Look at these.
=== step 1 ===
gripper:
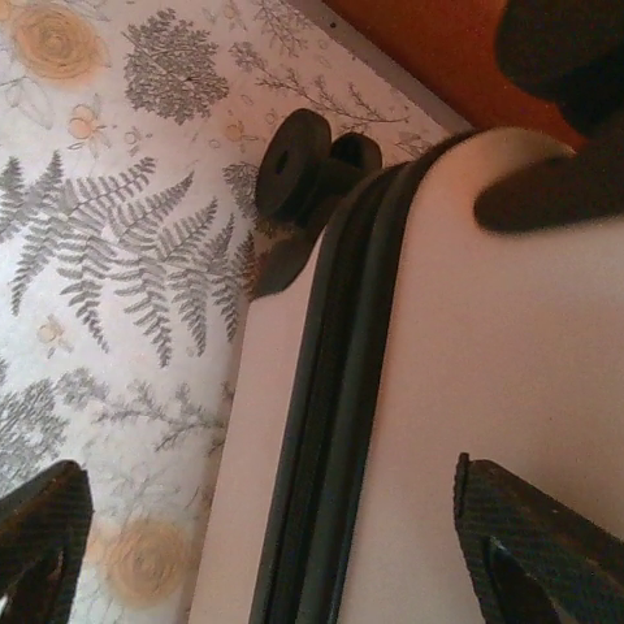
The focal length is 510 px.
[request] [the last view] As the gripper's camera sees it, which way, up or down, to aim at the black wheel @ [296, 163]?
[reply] In the camera picture, the jaws need to travel toward the black wheel @ [296, 163] by going up.
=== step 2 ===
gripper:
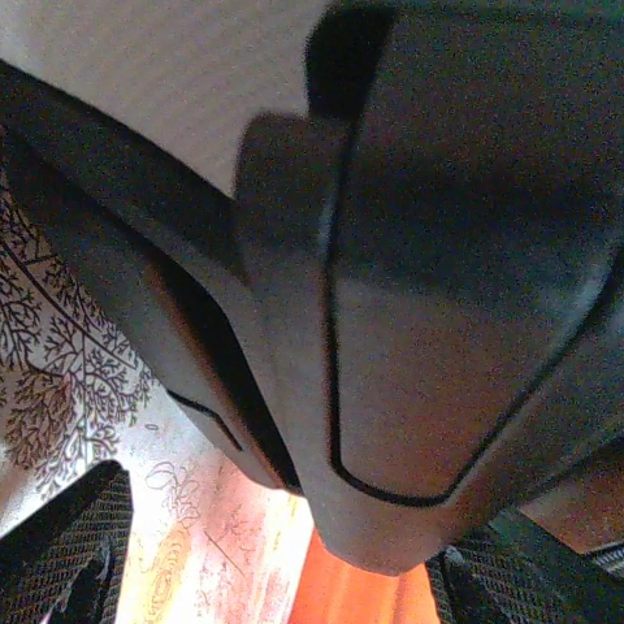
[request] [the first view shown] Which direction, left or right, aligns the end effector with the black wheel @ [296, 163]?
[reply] Relative to the gripper, the black wheel @ [296, 163] is on the right.
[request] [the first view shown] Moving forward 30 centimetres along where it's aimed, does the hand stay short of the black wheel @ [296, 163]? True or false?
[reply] false
